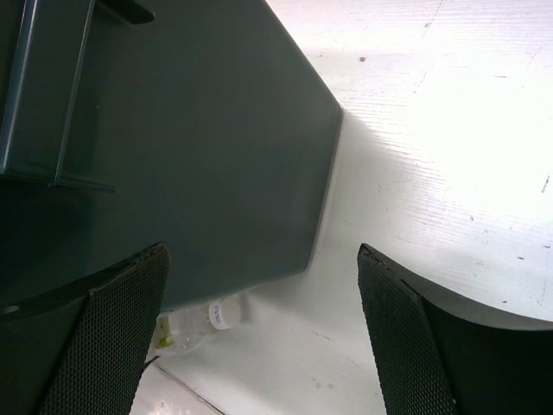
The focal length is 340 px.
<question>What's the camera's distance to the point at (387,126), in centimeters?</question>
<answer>37.4cm</answer>
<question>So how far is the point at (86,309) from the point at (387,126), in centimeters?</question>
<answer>35.6cm</answer>
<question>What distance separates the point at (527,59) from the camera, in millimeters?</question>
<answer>313mm</answer>
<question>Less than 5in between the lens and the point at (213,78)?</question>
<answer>No</answer>
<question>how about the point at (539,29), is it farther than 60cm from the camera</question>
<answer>No</answer>
